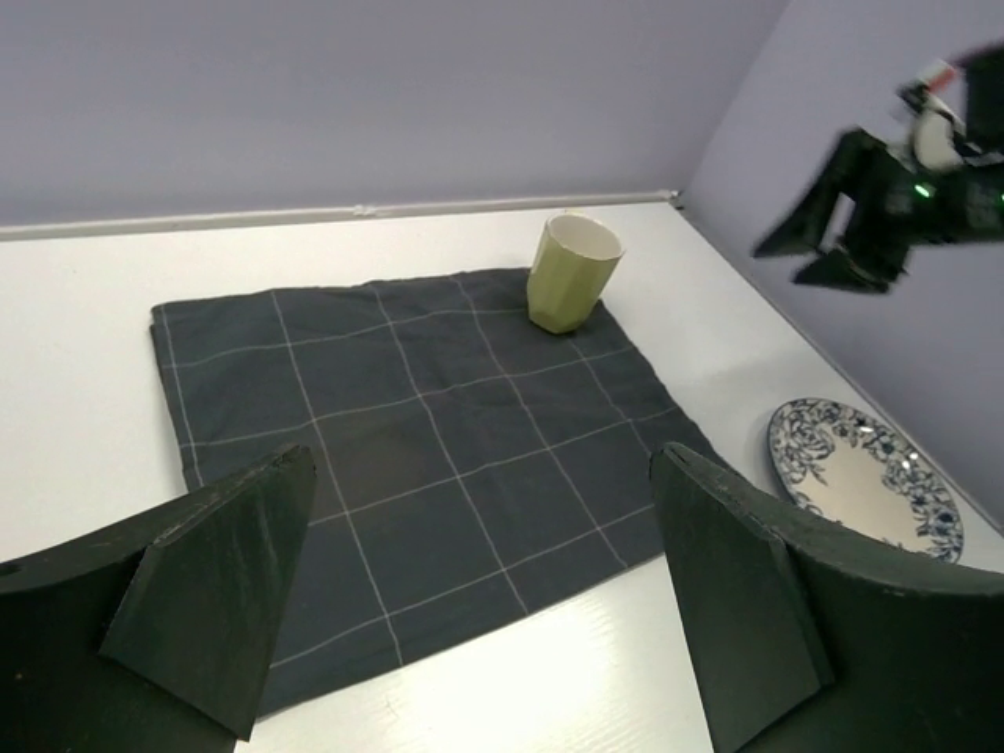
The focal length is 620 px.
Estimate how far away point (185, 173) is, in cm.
62.4
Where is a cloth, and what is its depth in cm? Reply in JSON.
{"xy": [482, 443], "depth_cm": 54.4}
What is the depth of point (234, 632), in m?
0.107
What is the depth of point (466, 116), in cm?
72.7
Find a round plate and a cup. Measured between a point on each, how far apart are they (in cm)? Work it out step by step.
Round plate: at (849, 469), depth ≈ 65.0 cm
Cup: at (581, 251), depth ≈ 63.9 cm
Difference in the image plane ≈ 36.8 cm
Depth difference = 65.0 - 63.9 = 1.1 cm
Total distance = √(difference in the image plane² + depth difference²) = √(36.8² + 1.1²) = 36.8 cm
